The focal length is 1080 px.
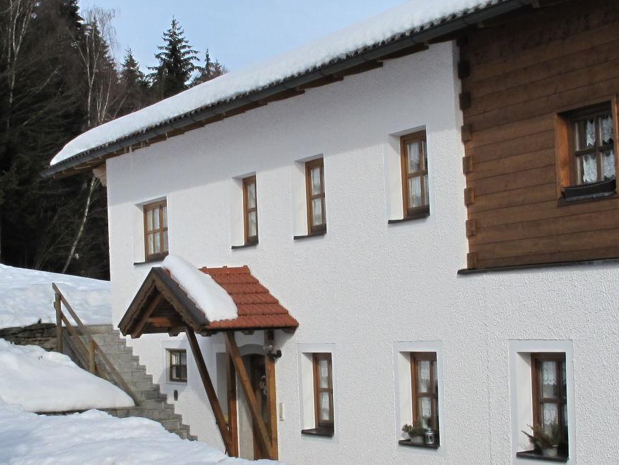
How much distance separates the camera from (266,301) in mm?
15665

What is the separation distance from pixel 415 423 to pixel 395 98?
4.09m

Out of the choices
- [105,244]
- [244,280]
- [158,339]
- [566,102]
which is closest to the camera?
[566,102]

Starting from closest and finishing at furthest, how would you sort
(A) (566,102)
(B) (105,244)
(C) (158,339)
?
(A) (566,102)
(C) (158,339)
(B) (105,244)

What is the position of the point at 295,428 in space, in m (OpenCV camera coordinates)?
(-0.21, 2.83, 15.49)

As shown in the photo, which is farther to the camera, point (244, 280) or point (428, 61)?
point (244, 280)

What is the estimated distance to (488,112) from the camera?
12.4 meters

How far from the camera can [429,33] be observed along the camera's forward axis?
12.1 metres

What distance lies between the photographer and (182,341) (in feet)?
61.7

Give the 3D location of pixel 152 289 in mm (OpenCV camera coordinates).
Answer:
(-2302, 834, 15604)

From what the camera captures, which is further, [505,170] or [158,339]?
[158,339]

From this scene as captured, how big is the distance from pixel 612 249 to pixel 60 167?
12873 mm

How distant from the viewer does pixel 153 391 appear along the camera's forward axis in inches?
765

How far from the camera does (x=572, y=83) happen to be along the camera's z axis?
11.4 m

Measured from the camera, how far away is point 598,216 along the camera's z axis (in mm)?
11066

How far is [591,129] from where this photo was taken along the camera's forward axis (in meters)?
11.4

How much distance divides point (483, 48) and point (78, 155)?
10.3 metres

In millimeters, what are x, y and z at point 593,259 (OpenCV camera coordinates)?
(2842, 276, 11066)

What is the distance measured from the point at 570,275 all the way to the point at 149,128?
872 centimetres

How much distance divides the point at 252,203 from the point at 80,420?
556cm

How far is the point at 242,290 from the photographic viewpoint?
15813 mm

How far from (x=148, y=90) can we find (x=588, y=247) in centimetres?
4046
